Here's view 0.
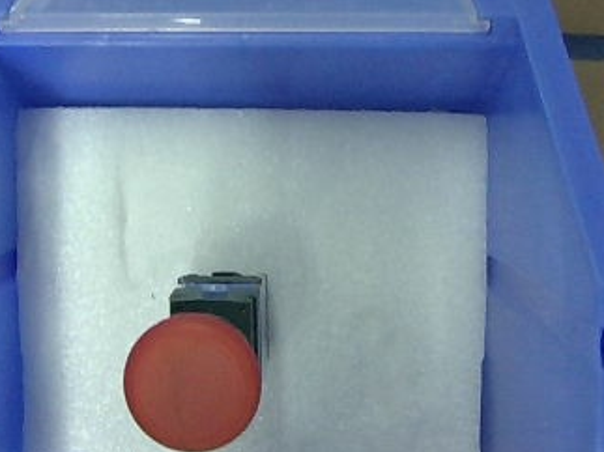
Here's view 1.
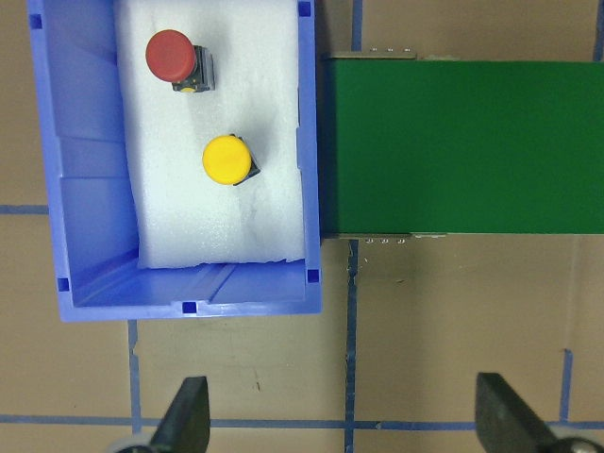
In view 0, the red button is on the left.
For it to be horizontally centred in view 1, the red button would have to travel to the right.
